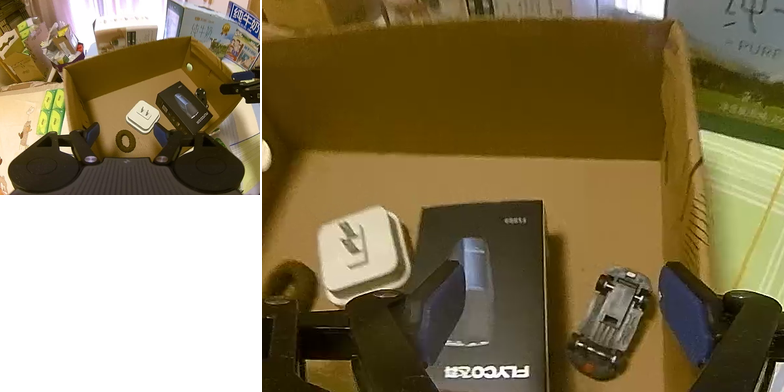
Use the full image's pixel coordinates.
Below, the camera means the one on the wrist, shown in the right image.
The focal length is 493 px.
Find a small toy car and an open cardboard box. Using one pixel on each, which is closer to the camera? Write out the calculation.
Small toy car: pixel (611, 321), depth ≈ 26.5 cm
Open cardboard box: pixel (459, 87), depth ≈ 32.1 cm
Comparison: 26.5 < 32.1
Closer: small toy car
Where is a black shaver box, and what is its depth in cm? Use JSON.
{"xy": [492, 298], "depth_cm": 25.2}
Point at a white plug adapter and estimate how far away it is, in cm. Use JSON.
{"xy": [361, 252], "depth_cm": 29.3}
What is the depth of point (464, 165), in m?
0.371
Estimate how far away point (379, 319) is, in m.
0.085
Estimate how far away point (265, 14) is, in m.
1.055
